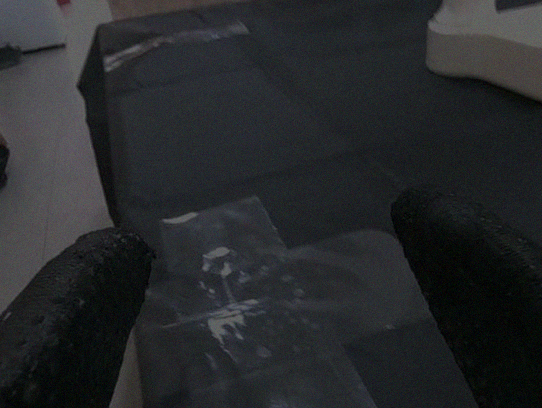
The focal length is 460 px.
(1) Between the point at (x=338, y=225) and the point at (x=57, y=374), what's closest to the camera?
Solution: The point at (x=57, y=374)
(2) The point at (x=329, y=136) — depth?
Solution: 31.9 cm
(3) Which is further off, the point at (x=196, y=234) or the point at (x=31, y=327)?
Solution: The point at (x=196, y=234)
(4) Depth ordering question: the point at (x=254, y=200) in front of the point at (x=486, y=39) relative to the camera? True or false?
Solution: True
